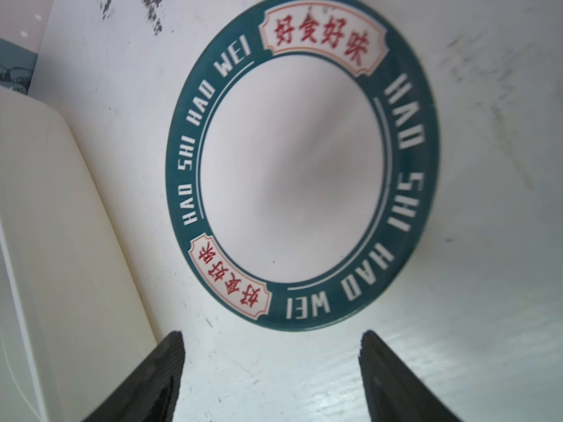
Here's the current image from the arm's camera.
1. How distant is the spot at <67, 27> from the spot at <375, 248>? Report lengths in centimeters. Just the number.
45.3
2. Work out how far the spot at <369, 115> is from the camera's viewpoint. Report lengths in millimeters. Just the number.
127
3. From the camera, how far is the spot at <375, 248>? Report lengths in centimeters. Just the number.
12.4
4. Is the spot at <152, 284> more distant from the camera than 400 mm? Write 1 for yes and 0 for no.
0
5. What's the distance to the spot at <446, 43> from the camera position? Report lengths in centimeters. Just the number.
11.0
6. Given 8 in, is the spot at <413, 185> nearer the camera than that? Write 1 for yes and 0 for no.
1
